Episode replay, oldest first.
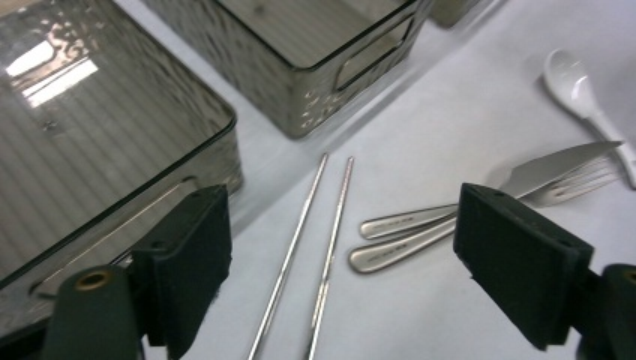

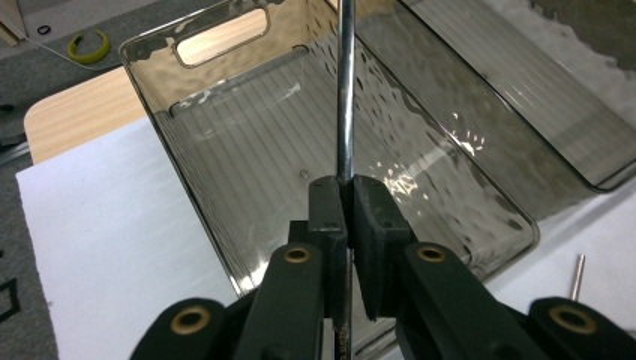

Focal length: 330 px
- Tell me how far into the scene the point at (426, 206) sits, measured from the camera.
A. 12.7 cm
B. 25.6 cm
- B.
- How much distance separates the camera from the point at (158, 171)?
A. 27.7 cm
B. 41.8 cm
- A.
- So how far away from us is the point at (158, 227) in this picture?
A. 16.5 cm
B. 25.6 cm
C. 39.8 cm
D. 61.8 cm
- B.
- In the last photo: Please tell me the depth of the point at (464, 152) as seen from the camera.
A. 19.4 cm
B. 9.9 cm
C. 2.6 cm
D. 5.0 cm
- A.
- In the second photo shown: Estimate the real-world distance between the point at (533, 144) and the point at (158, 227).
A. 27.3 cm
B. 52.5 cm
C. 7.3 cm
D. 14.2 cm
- A.
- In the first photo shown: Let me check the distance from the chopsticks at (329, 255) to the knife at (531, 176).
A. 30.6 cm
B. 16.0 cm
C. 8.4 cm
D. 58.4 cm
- B.
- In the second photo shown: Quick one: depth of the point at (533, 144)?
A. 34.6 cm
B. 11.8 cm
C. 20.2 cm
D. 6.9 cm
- C.
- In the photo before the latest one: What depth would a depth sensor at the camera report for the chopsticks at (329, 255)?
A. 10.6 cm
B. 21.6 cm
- B.
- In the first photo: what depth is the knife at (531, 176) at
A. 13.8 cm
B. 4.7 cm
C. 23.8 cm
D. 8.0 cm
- C.
